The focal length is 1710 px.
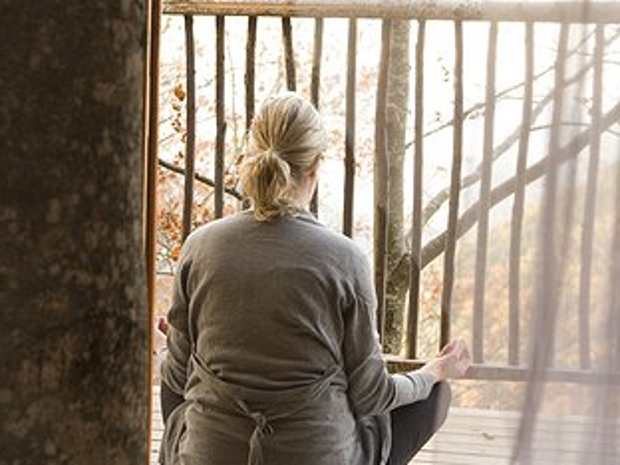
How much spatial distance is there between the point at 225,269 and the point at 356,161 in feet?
5.26

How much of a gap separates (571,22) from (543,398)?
66 centimetres

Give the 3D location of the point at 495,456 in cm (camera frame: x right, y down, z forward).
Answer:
(35, 42, 324)

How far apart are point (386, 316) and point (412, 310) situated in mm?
310

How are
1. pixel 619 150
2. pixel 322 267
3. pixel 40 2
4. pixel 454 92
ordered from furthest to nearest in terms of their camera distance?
pixel 454 92 → pixel 322 267 → pixel 619 150 → pixel 40 2

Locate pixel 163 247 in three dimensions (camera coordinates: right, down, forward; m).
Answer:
(-0.56, 0.06, 6.54)

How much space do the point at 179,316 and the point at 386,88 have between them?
1.50 m

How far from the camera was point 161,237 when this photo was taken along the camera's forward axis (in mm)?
6595

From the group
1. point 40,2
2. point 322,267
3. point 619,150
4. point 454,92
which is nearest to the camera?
point 40,2

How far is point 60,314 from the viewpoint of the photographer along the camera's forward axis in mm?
1570

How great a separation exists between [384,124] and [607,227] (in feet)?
8.44

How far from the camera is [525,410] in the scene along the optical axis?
3.03 m

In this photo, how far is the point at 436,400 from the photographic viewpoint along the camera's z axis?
14.2 ft

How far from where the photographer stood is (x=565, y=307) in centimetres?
301

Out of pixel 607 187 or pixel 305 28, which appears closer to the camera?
pixel 607 187

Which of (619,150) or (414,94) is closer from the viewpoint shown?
(619,150)

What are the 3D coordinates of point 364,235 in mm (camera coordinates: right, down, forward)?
(200, 11, 6265)

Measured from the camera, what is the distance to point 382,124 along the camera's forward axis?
5495mm

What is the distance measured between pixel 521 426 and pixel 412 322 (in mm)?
2539

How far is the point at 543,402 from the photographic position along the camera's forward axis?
119 inches

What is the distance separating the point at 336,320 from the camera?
4.06 meters

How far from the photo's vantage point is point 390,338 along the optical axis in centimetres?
589
